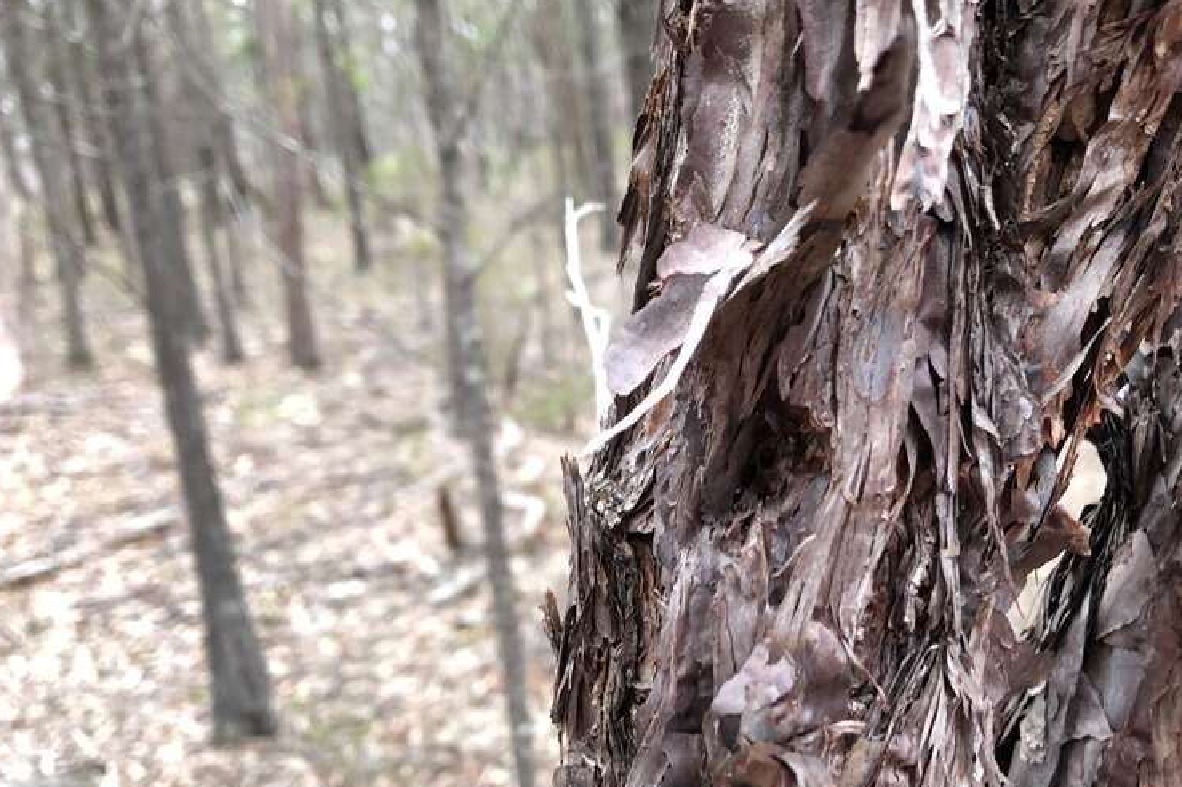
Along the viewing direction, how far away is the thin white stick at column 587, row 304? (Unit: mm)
Approx. 434 millimetres.
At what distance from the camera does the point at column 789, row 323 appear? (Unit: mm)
Approx. 419 millimetres.
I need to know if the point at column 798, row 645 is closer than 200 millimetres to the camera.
No.
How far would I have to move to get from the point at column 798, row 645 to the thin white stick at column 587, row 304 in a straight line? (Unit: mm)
Approx. 107 millimetres.
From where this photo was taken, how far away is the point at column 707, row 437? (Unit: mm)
Approx. 424 millimetres.
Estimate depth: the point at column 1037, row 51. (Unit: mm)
Approx. 421 millimetres.
